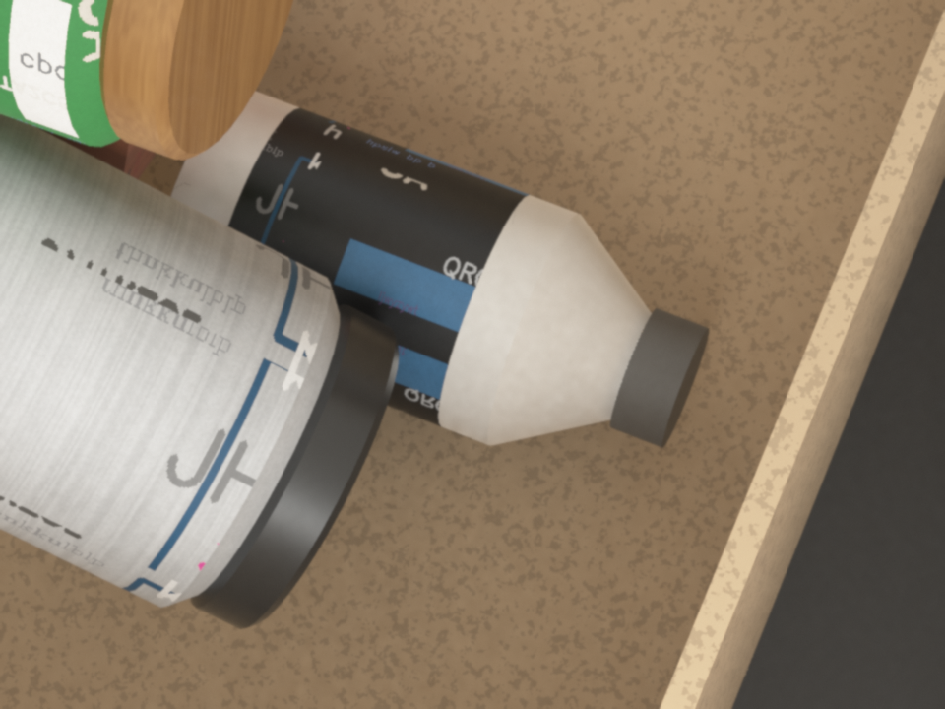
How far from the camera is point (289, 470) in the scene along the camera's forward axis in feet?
2.239

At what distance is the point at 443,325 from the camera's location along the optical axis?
735mm

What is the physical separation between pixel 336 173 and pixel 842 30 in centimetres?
14.8

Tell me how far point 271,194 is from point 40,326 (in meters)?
0.093

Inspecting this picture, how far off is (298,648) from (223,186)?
112 mm

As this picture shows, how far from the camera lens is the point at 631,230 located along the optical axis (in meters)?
0.799

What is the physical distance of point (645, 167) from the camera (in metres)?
0.804

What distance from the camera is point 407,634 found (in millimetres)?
768

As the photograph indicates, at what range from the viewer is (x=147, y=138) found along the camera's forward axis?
642mm

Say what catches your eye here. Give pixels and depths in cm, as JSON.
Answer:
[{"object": "jar", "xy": [170, 388], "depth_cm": 67.2}]

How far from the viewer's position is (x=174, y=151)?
64.7 cm

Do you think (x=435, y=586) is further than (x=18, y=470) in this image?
Yes

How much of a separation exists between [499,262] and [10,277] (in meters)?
0.123

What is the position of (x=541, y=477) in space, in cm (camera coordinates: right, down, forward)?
(1.7, 2.9, 77.9)

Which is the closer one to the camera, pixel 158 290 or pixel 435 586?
pixel 158 290

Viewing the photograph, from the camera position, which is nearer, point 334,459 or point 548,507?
point 334,459

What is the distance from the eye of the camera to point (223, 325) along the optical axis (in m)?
0.679

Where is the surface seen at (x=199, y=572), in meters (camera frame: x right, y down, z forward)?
(-0.058, 0.046, 0.687)
